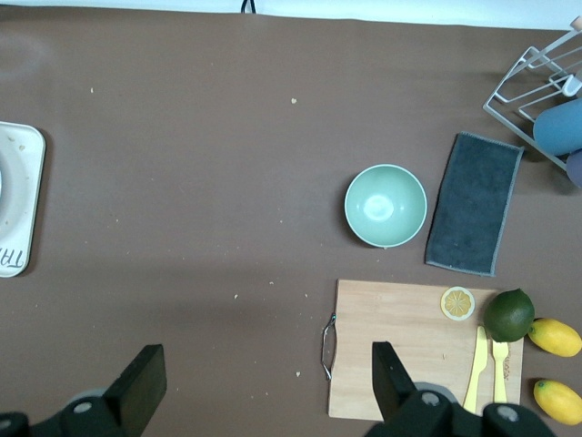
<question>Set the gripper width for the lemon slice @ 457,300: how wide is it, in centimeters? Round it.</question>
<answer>6</answer>
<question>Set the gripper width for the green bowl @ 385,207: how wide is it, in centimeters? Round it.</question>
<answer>13</answer>
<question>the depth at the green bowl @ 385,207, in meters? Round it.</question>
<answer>0.60</answer>
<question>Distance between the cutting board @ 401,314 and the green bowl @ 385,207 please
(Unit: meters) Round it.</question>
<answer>0.19</answer>
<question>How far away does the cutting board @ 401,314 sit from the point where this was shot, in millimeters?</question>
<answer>604</answer>
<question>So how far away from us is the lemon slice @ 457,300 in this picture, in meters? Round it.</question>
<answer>0.60</answer>
